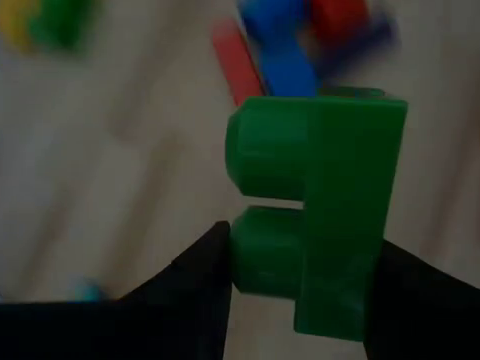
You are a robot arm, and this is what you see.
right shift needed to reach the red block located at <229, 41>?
no
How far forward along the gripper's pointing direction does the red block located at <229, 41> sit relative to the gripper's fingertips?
~0.199 m
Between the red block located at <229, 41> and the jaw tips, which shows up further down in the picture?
the jaw tips
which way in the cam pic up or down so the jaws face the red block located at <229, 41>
up
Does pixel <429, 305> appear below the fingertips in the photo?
yes
